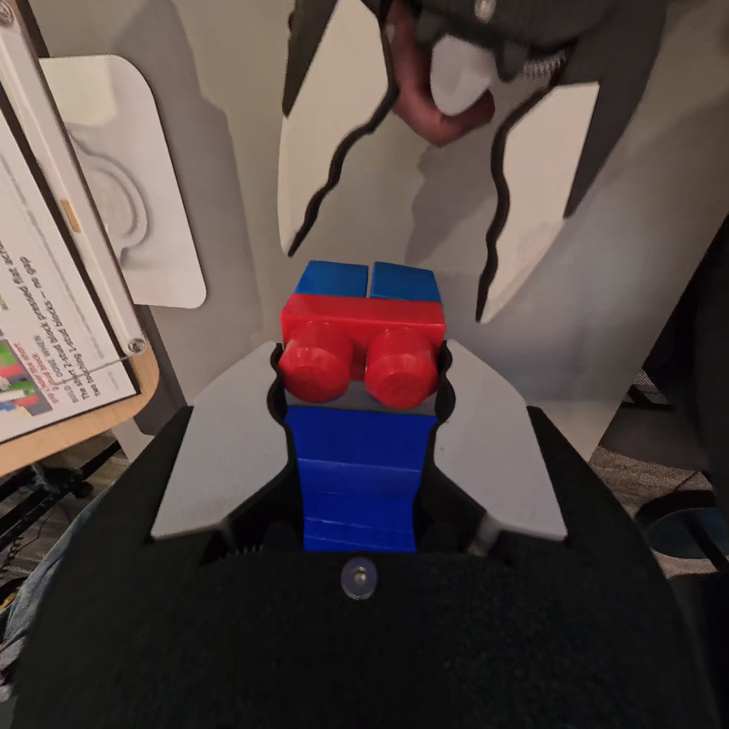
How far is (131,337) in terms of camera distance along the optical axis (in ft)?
0.804

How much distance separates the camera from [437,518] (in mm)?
74

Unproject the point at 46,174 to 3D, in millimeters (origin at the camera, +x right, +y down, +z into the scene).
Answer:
(-199, -119, 191)

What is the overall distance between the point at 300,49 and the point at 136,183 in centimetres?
30.6

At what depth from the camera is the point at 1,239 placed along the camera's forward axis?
0.621ft

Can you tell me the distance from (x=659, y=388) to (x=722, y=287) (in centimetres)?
15.0

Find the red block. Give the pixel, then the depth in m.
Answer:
[363, 321], 0.115 m

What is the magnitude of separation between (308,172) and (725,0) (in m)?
0.296

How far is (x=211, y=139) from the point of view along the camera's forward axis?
0.282 metres

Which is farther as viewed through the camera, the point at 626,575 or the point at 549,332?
the point at 549,332

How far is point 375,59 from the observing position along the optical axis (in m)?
0.104

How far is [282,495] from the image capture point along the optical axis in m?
0.070

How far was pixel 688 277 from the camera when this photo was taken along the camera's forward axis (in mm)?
270

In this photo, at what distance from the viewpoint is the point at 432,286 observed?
0.141 m

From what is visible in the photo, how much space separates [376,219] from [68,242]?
0.237 m

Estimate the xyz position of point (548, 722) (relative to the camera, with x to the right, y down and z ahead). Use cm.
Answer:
(2.2, 4.2, 3.6)

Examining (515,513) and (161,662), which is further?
(515,513)

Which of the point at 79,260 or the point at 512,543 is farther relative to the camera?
the point at 79,260
